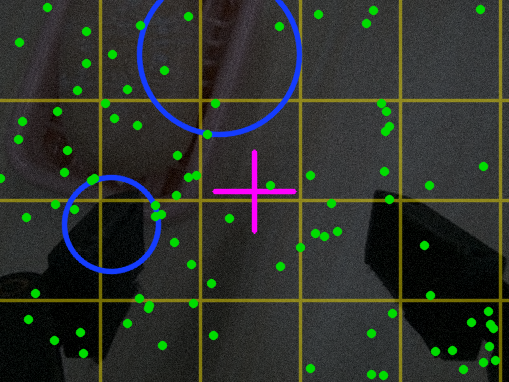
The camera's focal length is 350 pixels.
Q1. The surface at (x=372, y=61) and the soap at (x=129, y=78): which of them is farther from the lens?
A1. surface at (x=372, y=61)

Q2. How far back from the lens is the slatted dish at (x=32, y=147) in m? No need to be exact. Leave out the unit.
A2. 0.14

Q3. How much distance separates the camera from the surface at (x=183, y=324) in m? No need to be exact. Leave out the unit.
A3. 0.16

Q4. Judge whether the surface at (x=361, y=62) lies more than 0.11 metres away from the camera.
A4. Yes

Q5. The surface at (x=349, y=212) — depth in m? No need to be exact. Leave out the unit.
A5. 0.17

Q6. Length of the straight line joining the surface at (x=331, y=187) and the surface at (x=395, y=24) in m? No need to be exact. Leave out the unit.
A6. 0.09

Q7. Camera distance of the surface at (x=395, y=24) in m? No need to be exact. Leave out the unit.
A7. 0.18

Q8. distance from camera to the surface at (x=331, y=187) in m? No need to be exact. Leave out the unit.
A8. 0.17

